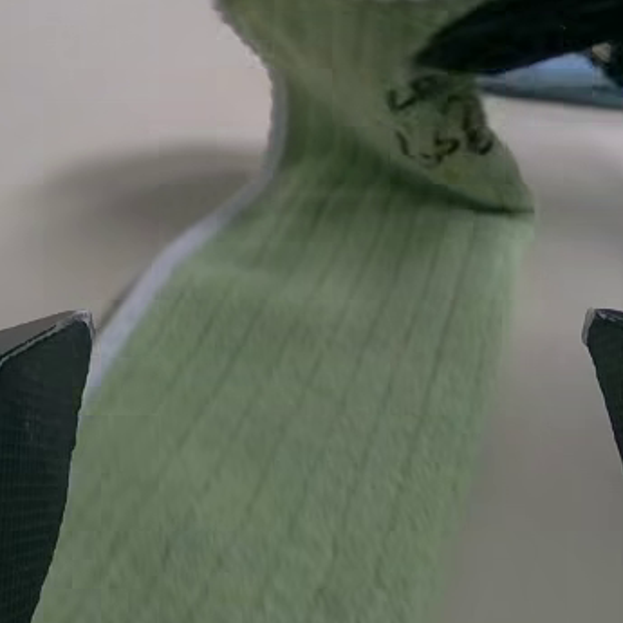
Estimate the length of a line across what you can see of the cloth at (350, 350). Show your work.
Actual size ≈ 12.4 cm
Edges: (129, 295), (491, 385)
Apparent size = √((491 - 129)² + (385 - 295)²) = 373 px
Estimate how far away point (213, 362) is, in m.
0.221
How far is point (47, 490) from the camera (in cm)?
8.3
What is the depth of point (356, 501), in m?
0.191
